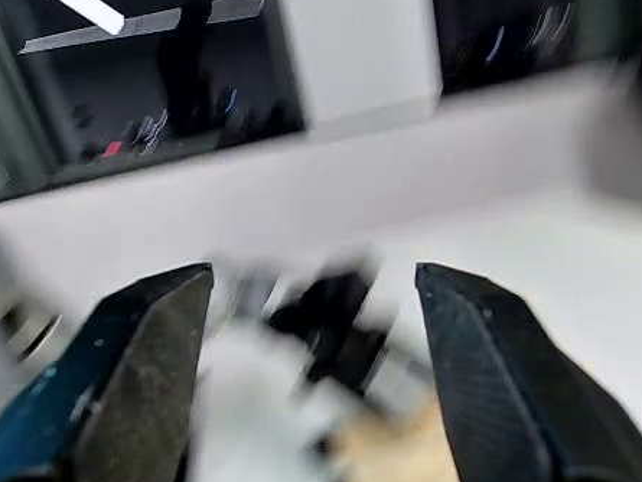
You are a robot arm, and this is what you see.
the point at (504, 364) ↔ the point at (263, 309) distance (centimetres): 31.0
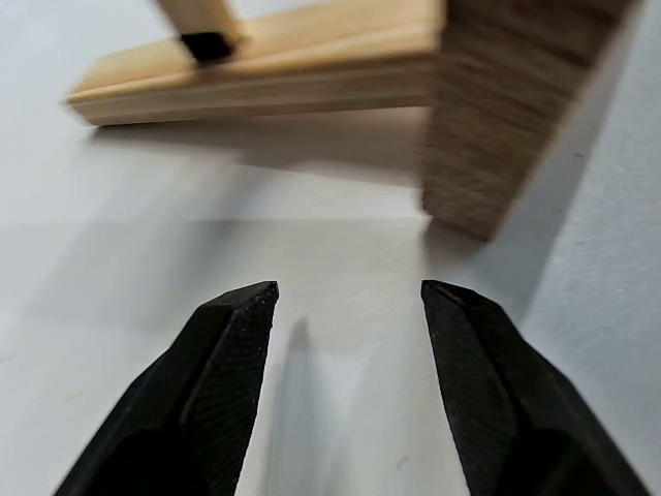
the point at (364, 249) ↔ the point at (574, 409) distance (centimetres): 8.1
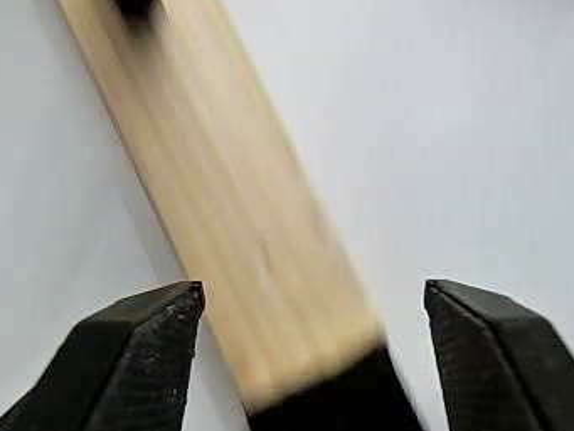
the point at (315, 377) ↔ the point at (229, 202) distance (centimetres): 5.0
